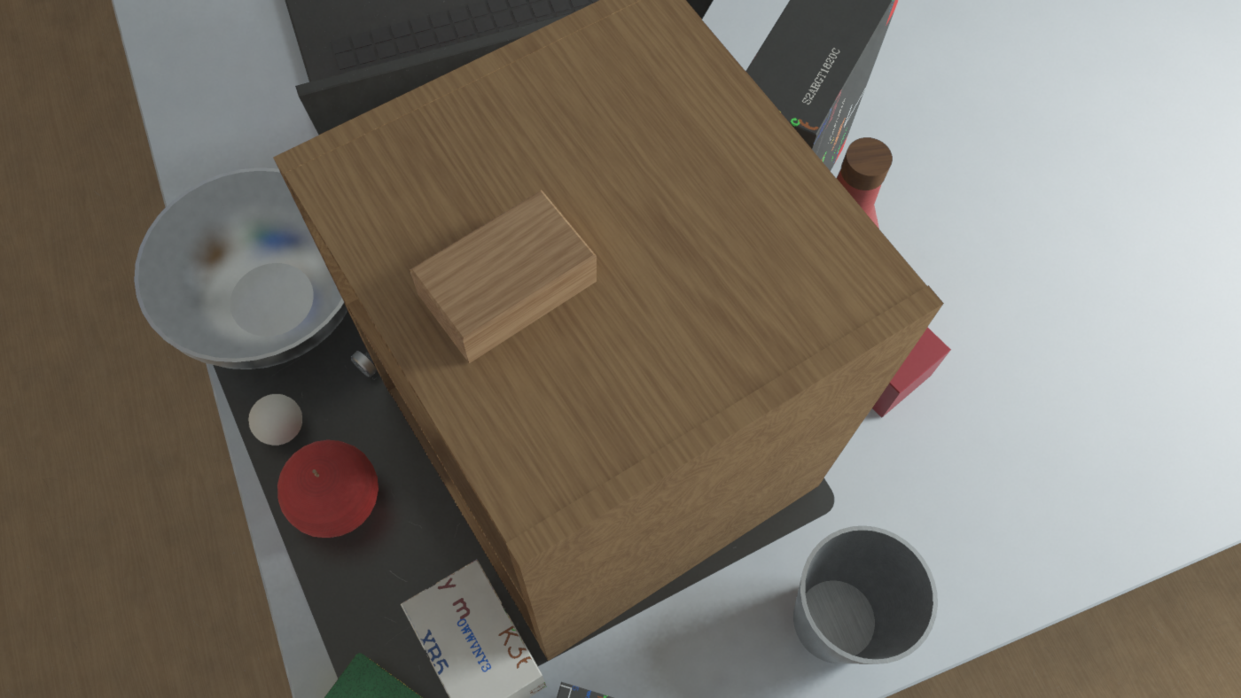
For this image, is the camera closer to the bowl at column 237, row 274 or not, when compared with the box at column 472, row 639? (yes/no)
No
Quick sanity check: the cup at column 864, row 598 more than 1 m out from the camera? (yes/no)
No
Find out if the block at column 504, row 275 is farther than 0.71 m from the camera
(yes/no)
No
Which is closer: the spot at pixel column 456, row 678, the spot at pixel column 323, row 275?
The spot at pixel column 456, row 678
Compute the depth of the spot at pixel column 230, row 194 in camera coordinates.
Approximately 0.861 m
